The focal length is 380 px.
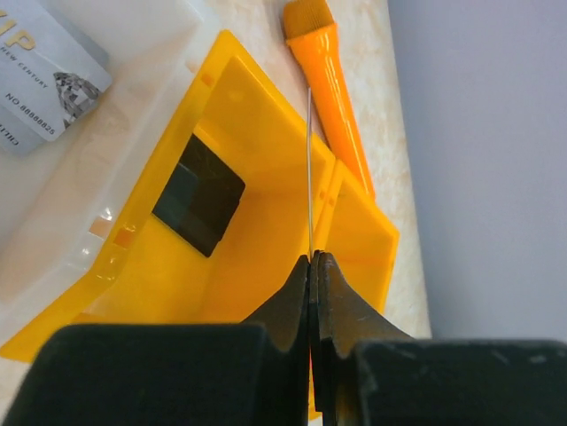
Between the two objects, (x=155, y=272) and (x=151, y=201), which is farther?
(x=155, y=272)

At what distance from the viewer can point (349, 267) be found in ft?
1.196

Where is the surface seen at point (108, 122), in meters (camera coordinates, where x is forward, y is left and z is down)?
(0.209, 0.092, -0.048)

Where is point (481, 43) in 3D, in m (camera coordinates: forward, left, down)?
(0.520, -0.282, -0.243)

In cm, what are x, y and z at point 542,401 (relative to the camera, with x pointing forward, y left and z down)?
(2.9, -2.1, 1.5)

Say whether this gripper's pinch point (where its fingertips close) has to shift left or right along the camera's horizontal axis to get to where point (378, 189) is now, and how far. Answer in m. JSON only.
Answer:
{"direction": "right", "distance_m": 0.113}

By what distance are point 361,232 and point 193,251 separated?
16.0 centimetres

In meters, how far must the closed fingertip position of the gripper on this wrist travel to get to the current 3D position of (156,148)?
0.088

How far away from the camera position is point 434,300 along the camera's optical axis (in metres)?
0.657

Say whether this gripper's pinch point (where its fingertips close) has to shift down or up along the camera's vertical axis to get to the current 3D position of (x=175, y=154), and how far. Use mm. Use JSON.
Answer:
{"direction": "up", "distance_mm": 46}

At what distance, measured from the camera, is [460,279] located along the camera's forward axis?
2.028ft

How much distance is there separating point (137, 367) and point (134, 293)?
0.749 ft

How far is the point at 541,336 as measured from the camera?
0.554 meters

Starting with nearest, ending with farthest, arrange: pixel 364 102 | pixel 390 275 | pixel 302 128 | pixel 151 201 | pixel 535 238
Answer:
pixel 151 201 → pixel 302 128 → pixel 390 275 → pixel 364 102 → pixel 535 238

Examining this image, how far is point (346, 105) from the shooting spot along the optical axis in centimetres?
37.9

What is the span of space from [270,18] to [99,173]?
0.826ft

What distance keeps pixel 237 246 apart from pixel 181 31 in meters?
0.147

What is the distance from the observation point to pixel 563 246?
1.665ft

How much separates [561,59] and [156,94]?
1.722 ft

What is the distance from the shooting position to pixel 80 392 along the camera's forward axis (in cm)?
3.2

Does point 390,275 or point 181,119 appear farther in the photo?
point 390,275

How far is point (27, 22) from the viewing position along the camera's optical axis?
8.03 inches

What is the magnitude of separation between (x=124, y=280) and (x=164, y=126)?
0.109 meters

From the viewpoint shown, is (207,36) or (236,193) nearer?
(207,36)

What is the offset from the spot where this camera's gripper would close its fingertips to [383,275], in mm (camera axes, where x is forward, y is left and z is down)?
(191, -77, 37)

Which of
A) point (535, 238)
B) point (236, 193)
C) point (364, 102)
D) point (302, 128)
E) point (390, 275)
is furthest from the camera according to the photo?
point (535, 238)

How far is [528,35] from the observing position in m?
0.481
